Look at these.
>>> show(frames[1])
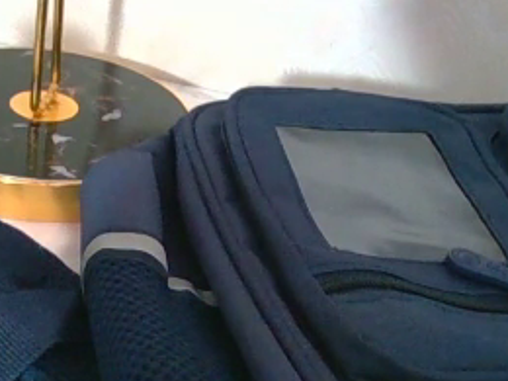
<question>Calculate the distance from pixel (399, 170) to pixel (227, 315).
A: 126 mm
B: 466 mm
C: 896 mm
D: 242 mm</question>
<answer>A</answer>
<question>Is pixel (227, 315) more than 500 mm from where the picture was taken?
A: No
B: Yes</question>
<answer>A</answer>
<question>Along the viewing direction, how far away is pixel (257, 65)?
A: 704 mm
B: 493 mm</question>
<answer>B</answer>
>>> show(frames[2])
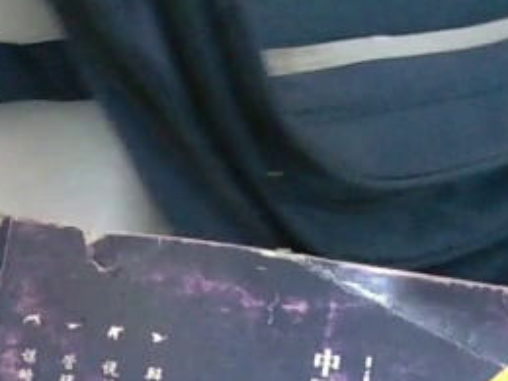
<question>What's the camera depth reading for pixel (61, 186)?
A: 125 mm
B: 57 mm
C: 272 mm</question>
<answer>C</answer>
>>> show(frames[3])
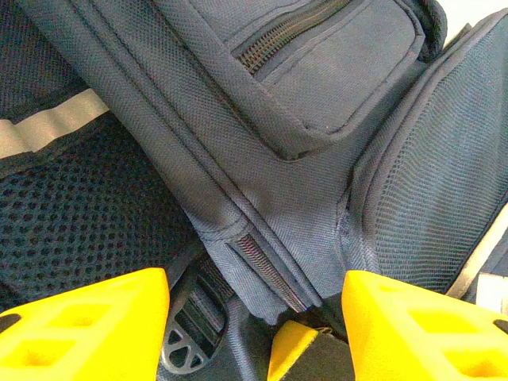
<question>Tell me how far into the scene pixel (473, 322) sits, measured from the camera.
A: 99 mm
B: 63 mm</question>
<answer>B</answer>
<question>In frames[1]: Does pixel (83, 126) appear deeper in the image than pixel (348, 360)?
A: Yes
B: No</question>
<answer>A</answer>
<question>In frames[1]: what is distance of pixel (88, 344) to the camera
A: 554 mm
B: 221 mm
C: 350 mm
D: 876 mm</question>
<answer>B</answer>
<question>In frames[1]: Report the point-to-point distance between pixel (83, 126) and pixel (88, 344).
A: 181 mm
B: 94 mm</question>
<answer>A</answer>
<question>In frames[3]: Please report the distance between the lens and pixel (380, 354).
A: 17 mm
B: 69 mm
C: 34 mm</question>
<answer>B</answer>
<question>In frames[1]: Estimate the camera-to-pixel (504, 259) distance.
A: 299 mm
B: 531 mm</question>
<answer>A</answer>
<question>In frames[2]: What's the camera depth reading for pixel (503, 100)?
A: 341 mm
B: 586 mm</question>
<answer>A</answer>
